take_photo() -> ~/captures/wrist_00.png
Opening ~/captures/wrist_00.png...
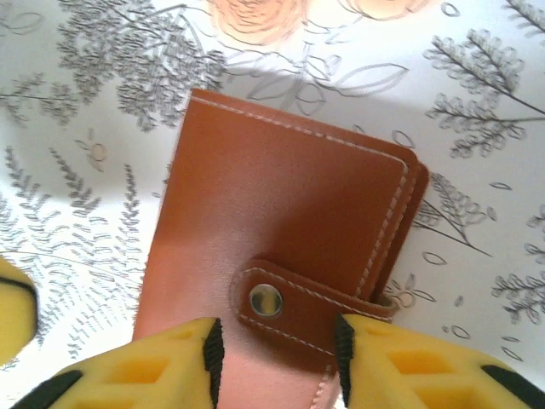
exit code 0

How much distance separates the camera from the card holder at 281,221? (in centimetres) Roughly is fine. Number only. 10
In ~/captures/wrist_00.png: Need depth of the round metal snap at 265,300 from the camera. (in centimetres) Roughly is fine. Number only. 10
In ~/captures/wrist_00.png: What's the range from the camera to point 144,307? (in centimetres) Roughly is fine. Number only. 12
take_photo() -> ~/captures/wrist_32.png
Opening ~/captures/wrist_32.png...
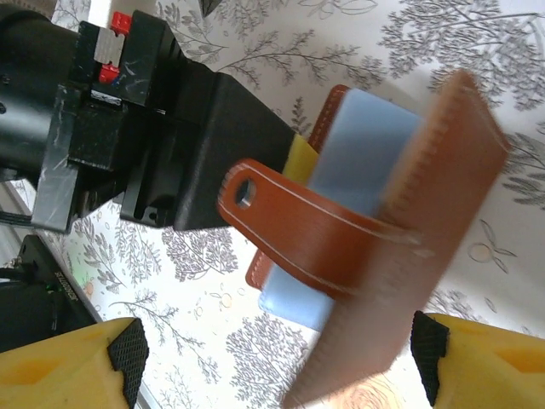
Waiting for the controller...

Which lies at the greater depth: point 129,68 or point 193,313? point 193,313
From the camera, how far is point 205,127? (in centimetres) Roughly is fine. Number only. 12
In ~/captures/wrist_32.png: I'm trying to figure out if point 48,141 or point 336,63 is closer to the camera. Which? point 48,141
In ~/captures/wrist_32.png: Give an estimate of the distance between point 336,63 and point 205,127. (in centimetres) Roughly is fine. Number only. 10
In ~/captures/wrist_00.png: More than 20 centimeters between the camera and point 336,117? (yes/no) no
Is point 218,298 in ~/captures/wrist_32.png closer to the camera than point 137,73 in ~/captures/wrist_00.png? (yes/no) no
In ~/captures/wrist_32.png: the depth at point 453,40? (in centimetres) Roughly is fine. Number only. 15
